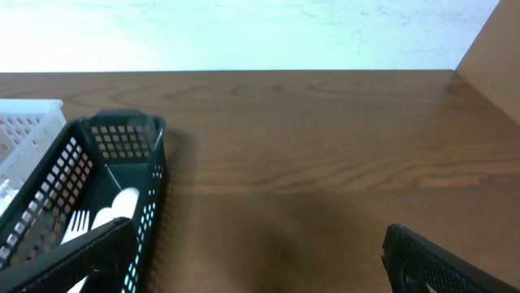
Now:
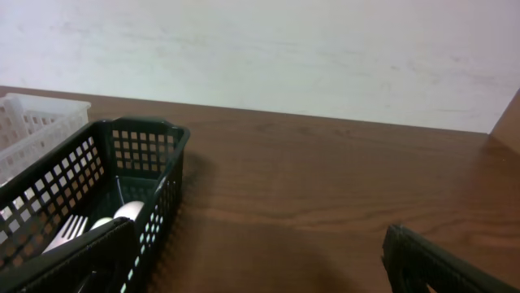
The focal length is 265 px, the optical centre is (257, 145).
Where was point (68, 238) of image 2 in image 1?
[77, 232]
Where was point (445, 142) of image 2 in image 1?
[412, 85]
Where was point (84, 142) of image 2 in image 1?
[68, 145]
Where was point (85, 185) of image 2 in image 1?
[79, 181]
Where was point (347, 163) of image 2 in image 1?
[318, 121]
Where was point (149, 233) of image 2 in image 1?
[146, 221]
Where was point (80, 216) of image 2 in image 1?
[82, 211]
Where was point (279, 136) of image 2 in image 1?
[254, 98]
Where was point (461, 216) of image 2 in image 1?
[413, 163]
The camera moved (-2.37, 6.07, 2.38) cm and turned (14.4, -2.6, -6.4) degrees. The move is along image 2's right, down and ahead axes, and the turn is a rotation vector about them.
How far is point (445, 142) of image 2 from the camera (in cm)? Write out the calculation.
Same point in image 1: (412, 85)
Lens distortion: small
Without the rotation = (412, 85) rotated by (-14.4, 2.6, 6.4) degrees = (428, 170)
Disparity in y = 170 - 142 = 28 px
Pixels from centre = 170 - 145 = 25 px
Depth = (focal length · move down - pixels from centre · move ahead) / disparity = (265 · 6.07 - 25 · 2.38) / 28 = (1608.55 - 59.5) / 28 = 1549.05 / 28 = 55.3 cm
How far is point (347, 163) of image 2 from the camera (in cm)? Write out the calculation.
Same point in image 1: (318, 121)
Lens distortion: small
Without the rotation = (318, 121) rotated by (-14.4, 2.6, 6.4) degrees = (330, 196)
Disparity in y = 196 - 163 = 33 px
Pixels from centre = 196 - 145 = 51 px
Depth = (focal length · move down - pixels from centre · move ahead) / disparity = (265 · 6.07 - 51 · 2.38) / 33 = (1608.55 - 121.38) / 33 = 1487.17 / 33 = 45.1 cm
